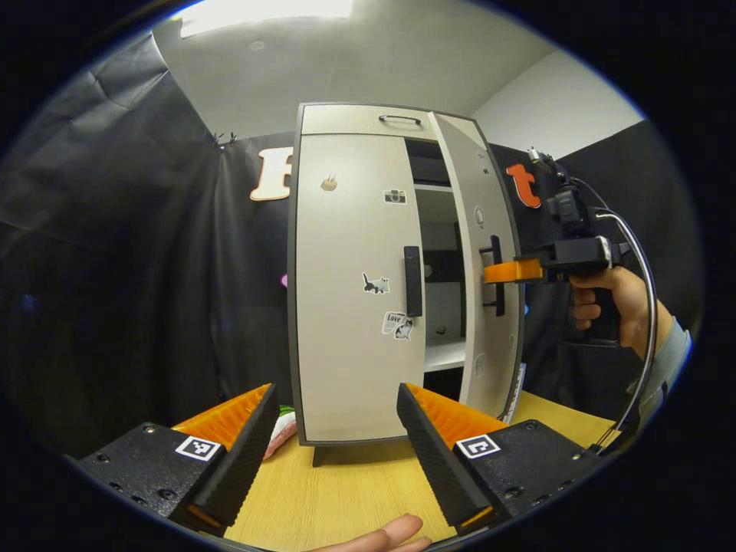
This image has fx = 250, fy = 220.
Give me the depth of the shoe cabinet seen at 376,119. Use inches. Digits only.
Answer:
19.9
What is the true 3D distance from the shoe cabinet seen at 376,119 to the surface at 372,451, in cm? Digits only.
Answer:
99.3
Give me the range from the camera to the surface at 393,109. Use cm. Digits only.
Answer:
52.3
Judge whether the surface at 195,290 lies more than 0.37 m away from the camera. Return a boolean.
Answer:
true
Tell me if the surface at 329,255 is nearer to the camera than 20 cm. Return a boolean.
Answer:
false
